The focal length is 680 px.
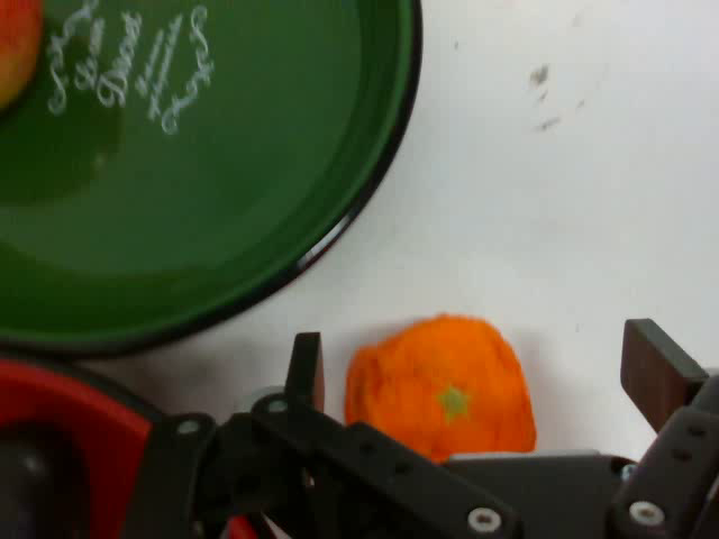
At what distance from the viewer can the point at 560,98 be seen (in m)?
0.26

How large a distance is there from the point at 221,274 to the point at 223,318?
0.02 metres

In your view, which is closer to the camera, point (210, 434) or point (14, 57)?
point (210, 434)

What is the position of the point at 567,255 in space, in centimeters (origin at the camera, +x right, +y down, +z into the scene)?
(7.4, -0.5, 24.3)

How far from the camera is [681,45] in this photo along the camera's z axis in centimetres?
26.4

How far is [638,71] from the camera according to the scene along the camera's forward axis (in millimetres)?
262

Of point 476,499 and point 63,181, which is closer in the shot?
point 476,499

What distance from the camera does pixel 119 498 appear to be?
8.20 inches

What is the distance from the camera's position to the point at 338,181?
0.23 meters

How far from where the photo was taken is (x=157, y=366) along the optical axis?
0.23 metres

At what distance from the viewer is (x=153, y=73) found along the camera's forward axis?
0.26m

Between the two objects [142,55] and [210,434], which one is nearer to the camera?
[210,434]

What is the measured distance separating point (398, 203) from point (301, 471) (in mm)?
139

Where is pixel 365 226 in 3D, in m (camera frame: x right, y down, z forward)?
(0.002, -0.015, 0.246)

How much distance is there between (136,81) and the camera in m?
0.26

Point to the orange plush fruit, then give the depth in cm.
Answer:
(440,384), 18.2 cm

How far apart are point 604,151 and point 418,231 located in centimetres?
7.6

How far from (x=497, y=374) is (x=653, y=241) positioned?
0.10 m
